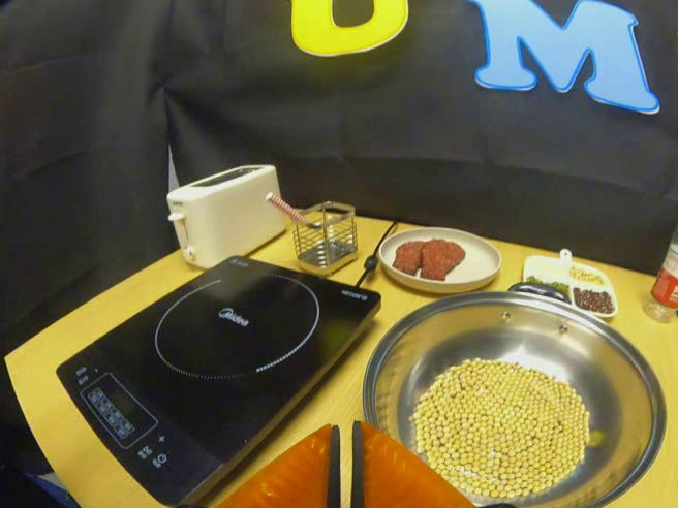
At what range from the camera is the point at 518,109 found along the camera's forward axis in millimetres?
491

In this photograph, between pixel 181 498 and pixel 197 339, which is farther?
pixel 197 339

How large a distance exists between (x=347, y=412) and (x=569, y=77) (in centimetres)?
68.0

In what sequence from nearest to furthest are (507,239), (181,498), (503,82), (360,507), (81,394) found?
(360,507) < (181,498) < (81,394) < (503,82) < (507,239)

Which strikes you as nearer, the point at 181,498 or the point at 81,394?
the point at 181,498

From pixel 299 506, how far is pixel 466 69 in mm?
695

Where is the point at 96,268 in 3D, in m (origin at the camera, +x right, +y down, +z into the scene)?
(-0.827, 0.030, 0.918)

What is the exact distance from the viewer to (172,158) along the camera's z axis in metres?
0.900

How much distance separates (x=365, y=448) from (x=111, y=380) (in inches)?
11.01

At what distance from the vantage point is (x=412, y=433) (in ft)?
0.798

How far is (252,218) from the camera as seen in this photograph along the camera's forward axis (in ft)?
1.914

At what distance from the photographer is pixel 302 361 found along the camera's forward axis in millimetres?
287

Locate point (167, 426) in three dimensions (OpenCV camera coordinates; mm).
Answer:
(-139, 153, 206)

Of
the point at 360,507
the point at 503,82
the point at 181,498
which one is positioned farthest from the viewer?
the point at 503,82

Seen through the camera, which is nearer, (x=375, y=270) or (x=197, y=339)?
(x=197, y=339)

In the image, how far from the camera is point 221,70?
0.728m

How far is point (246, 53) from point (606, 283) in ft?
3.161

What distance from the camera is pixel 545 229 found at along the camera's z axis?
1.832ft

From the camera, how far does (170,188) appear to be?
94.3cm

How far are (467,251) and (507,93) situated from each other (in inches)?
13.88

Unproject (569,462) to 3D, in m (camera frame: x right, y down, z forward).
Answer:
(0.202, 0.194, 0.178)

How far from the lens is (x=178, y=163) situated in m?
0.895

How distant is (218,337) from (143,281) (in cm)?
34.3
